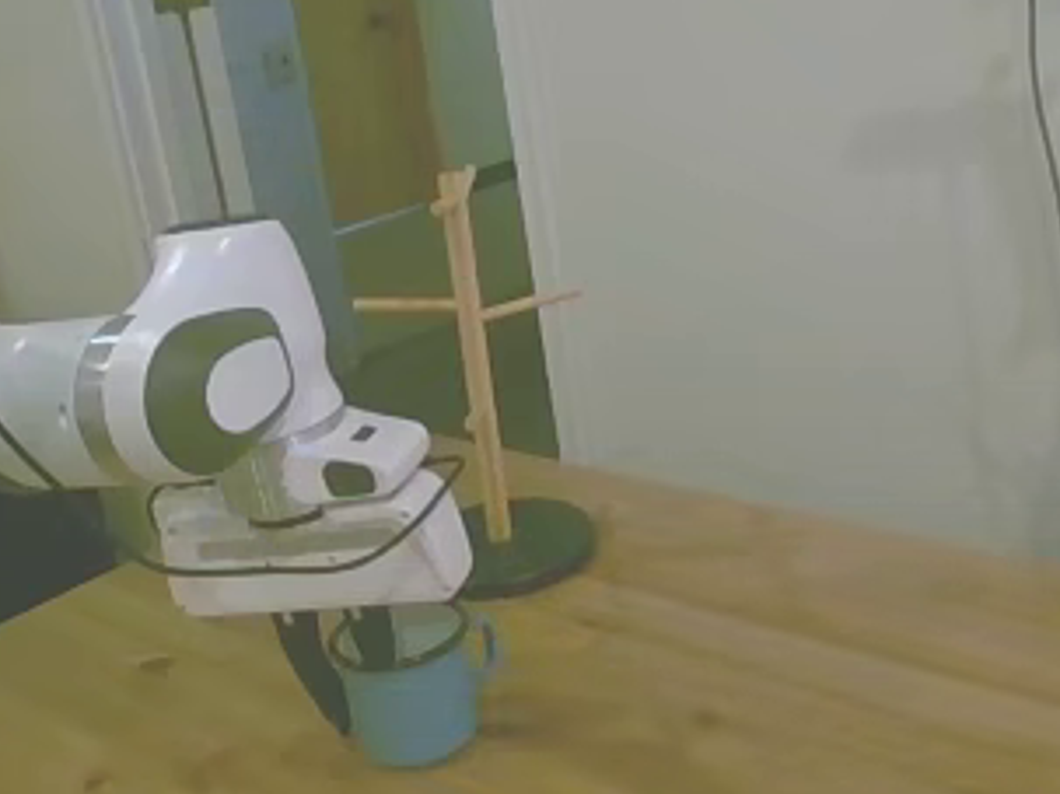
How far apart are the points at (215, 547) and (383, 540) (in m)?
0.117
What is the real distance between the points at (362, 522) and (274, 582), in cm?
8.0
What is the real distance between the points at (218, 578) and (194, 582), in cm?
1.9
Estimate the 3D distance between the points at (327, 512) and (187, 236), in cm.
18.5
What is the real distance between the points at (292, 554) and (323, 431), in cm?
8.9
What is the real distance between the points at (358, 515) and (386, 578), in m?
0.048
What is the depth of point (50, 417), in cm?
72.8
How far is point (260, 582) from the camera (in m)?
0.867
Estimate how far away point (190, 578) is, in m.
0.880
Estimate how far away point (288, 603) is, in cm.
86.7
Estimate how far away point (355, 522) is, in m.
0.836
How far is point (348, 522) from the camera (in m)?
0.837
